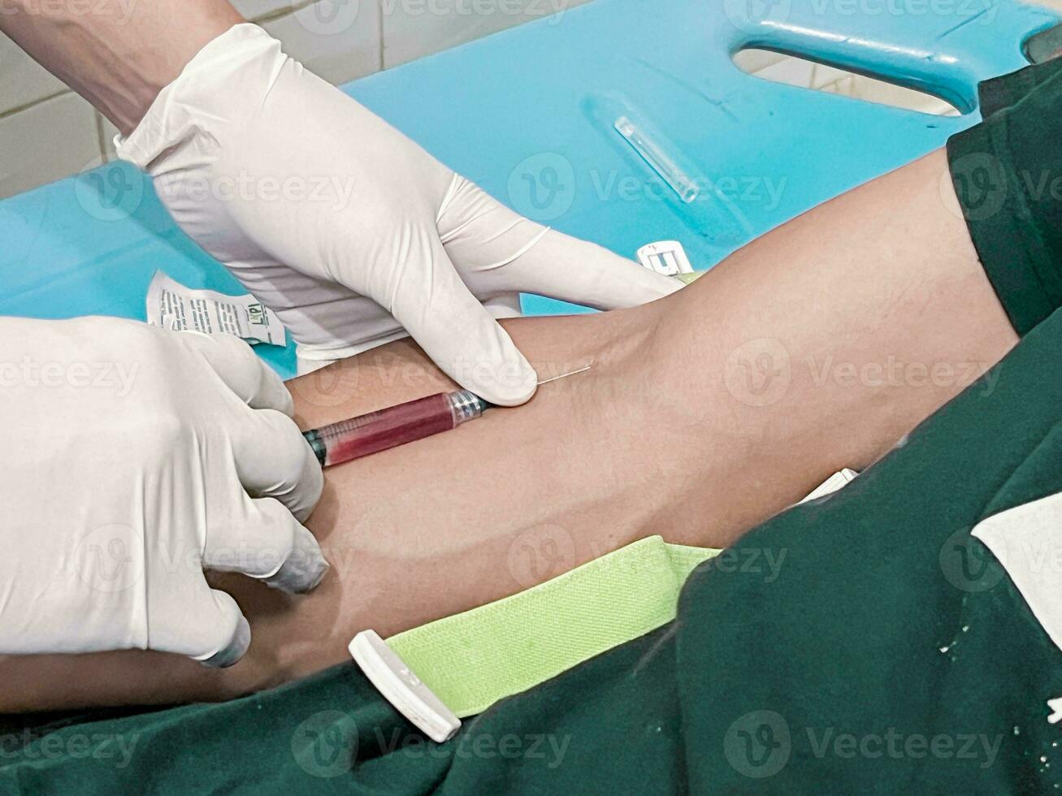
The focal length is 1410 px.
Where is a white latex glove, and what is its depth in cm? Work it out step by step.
Pixel: (358, 220)
Endpoints: (149, 110), (647, 300)
Apparent size = √((647 − 149)² + (300 − 110)²) = 533 px
True size ≈ 17.5 cm
Distance from the camera = focal length × true size ÷ apparent size = 1410 × 17.5 ÷ 533 = 46.3 cm
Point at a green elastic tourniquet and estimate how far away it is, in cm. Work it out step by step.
Pixel: (547, 625)
Endpoints: (419, 676), (716, 552)
Apparent size = √((716 − 419)² + (676 − 552)²) = 322 px
True size ≈ 9.1 cm
Distance from the camera = focal length × true size ÷ apparent size = 1410 × 9.1 ÷ 322 = 39.8 cm
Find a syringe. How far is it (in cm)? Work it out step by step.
Pixel: (398, 425)
Endpoints: (314, 450), (590, 367)
Apparent size = √((590 − 314)² + (450 − 367)²) = 288 px
True size ≈ 8.9 cm
Distance from the camera = focal length × true size ÷ apparent size = 1410 × 8.9 ÷ 288 = 43.6 cm
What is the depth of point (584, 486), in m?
0.42
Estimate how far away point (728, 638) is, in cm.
34.8
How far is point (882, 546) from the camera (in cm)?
35.2
